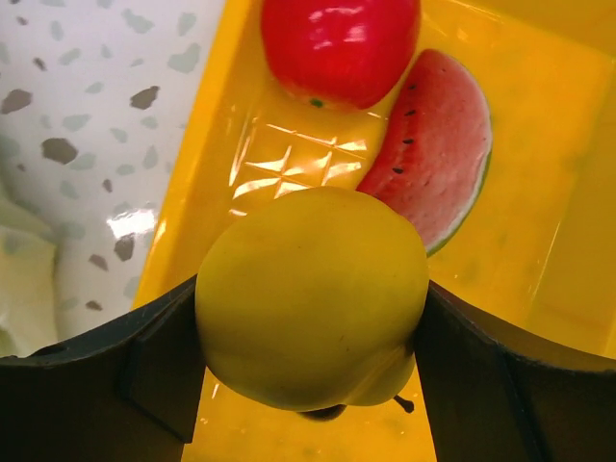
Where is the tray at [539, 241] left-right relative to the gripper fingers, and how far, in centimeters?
right by 15.1 cm

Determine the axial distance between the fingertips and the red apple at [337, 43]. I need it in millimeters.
94 mm

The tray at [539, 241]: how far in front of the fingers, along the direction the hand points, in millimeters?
77 mm

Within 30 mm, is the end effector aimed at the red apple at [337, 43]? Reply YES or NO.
NO

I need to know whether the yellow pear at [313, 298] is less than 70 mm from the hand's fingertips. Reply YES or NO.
YES

